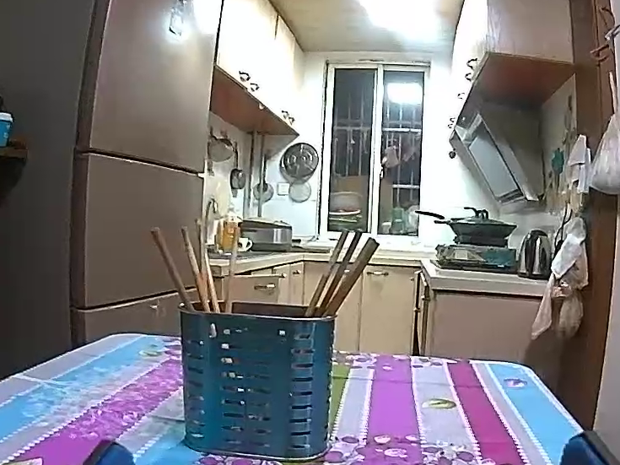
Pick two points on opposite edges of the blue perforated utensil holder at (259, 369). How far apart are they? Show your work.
True size ≈ 14.2 cm
Edge pixels: (183, 377), (330, 384)
Size in the image = √((330 − 183)² + (384 − 377)²) = 147 px
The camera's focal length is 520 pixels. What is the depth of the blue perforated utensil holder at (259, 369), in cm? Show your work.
Depth = focal length × true size ÷ size in the image = 520 × 14.2 ÷ 147 = 50.2 cm
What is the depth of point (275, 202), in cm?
381.2
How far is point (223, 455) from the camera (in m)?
0.481
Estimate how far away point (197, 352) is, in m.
0.472
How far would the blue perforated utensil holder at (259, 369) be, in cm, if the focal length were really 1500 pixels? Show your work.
Depth = focal length × true size ÷ size in the image = 1500 × 14.2 ÷ 147 = 144.9 cm
